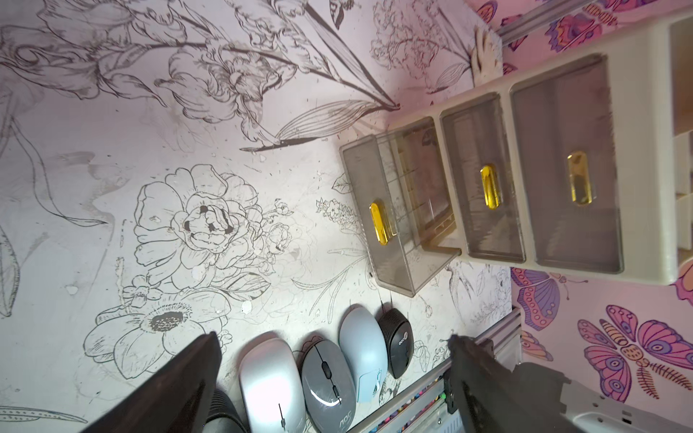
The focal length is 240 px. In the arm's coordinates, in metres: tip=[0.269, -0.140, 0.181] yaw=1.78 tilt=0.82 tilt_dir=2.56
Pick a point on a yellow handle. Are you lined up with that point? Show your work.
Yellow handle: at (379, 215)
Where the gripper would land if lowered straight down: (226, 280)
Error right in the image ~ 0.155 m
Error up in the image ~ 0.060 m
Image right, in the arm's axes = (cos(yaw), sin(yaw)) = (cos(1.78), sin(1.78)) = (-0.208, 0.978)
Image up, in the arm's axes = (-sin(yaw), cos(yaw)) = (-0.978, -0.208)
Move = error right * image right + error up * image up = 0.155 * (-0.208, 0.978) + 0.060 * (-0.978, -0.208) = (-0.091, 0.139) m
Goal = tip + move = (0.269, -0.140) + (-0.091, 0.139) = (0.178, -0.001) m
Distance to move = sqrt((-0.091)**2 + 0.139**2) = 0.166 m
Lined up (within 0.02 m)? 0.166 >= 0.02, so no
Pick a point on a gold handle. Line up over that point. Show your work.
Gold handle: at (489, 179)
Where the gripper would land if lowered straight down: (226, 280)
Error right in the image ~ 0.227 m
Error up in the image ~ 0.094 m
Image right, in the arm's axes = (cos(yaw), sin(yaw)) = (cos(1.78), sin(1.78)) = (-0.208, 0.978)
Image up, in the arm's axes = (-sin(yaw), cos(yaw)) = (-0.978, -0.208)
Move = error right * image right + error up * image up = 0.227 * (-0.208, 0.978) + 0.094 * (-0.978, -0.208) = (-0.139, 0.202) m
Goal = tip + move = (0.269, -0.140) + (-0.139, 0.202) = (0.130, 0.062) m
Distance to move = sqrt((-0.139)**2 + 0.202**2) = 0.245 m
Lined up before the move (within 0.02 m)? 0.245 >= 0.02, so no
